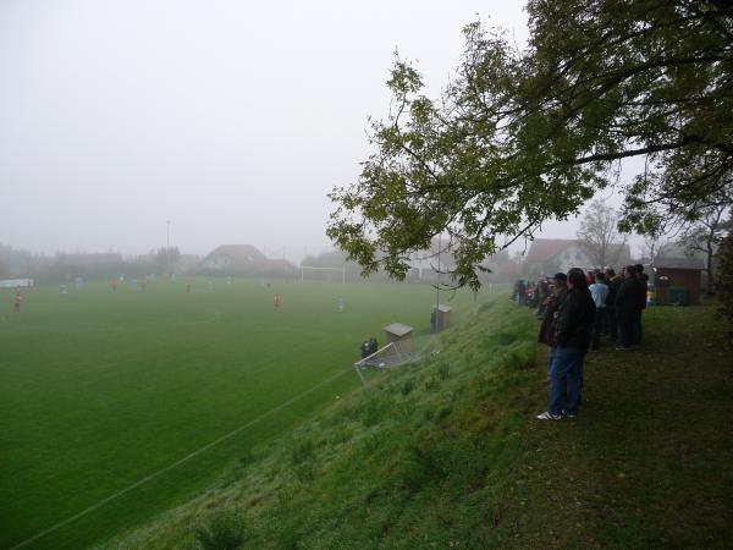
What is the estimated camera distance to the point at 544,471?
5203mm

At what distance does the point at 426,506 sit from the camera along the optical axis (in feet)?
17.7

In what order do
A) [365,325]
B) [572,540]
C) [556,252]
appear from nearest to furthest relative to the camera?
[572,540] → [365,325] → [556,252]

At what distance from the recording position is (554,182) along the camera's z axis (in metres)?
6.35

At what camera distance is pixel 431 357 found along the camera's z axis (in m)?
16.3

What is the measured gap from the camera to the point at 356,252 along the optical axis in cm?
704

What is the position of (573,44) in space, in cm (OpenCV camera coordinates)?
(297, -330, 640)

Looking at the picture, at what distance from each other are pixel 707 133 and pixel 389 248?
16.6ft

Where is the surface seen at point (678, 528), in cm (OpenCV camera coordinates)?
(283, 230, 405)

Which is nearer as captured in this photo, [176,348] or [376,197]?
[376,197]

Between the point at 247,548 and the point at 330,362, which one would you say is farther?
the point at 330,362

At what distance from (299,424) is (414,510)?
9.02 metres

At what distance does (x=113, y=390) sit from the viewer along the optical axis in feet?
57.5

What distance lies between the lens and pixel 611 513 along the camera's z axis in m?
4.33

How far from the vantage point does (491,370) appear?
30.7ft

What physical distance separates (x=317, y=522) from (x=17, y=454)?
1099 cm

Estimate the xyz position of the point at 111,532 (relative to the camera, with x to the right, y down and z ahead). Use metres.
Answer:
(-5.29, 5.34, 9.27)

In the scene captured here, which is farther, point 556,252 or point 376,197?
point 556,252

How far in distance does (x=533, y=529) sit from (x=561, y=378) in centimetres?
251

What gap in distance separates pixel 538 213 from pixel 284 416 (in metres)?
11.5

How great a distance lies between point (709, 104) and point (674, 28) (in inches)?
52.7

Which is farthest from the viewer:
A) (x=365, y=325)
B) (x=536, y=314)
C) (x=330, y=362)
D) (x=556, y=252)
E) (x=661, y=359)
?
(x=556, y=252)

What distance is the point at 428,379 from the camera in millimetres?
11859
